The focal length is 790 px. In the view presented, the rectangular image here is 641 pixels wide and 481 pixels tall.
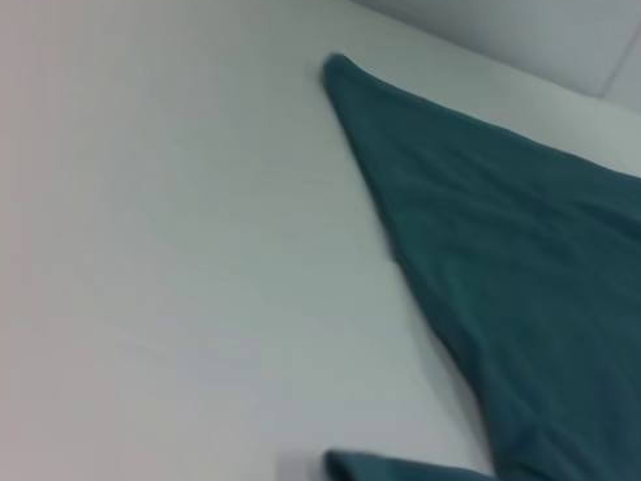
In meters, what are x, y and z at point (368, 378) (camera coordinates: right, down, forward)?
(0.018, 0.053, 0.305)

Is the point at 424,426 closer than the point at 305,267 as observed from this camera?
Yes

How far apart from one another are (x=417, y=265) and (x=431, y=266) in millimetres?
11

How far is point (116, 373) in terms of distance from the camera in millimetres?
254

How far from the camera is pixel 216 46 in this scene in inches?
22.07

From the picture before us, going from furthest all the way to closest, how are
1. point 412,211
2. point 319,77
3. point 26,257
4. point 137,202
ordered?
point 319,77 → point 412,211 → point 137,202 → point 26,257

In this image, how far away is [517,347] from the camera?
36.8 centimetres

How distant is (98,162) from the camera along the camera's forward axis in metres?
0.357

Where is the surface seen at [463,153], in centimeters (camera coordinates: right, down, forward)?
(10.5, -6.4, 58.1)

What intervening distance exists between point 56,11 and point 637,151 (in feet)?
1.982

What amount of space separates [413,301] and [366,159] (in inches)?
5.55

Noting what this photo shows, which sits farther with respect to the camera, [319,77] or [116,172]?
[319,77]

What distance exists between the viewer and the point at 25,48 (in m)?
0.425

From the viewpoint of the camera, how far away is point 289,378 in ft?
0.938

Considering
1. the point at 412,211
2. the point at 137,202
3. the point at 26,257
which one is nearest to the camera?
the point at 26,257

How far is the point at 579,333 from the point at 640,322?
0.215ft

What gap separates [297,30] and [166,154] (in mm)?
332

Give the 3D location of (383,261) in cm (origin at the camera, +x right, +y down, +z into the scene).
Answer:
(3.1, 1.0, 39.0)

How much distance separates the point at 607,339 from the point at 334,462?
21.5 centimetres

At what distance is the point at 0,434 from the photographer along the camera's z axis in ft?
0.714

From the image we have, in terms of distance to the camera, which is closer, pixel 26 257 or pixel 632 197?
pixel 26 257

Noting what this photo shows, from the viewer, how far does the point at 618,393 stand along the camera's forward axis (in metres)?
0.372

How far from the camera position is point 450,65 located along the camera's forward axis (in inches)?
32.47
